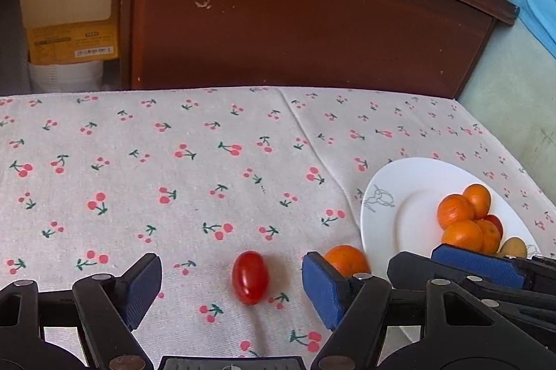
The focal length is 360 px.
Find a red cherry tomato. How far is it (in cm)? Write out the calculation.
Position in the image: (250, 277)
Opposite edges: (231, 278), (269, 278)
Apparent size = 269 - 231 = 38 px
True size ≈ 2.0 cm
Depth = focal length × true size / apparent size = 360 × 2.0 / 38 = 18.9 cm
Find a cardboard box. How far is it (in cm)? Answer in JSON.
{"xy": [70, 1], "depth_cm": 36.4}
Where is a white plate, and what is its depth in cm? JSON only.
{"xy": [390, 220], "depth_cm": 23.4}
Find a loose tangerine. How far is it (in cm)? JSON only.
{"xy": [347, 259], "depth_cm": 19.1}
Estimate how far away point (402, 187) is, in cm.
25.9
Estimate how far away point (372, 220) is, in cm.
22.6
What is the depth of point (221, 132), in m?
0.281
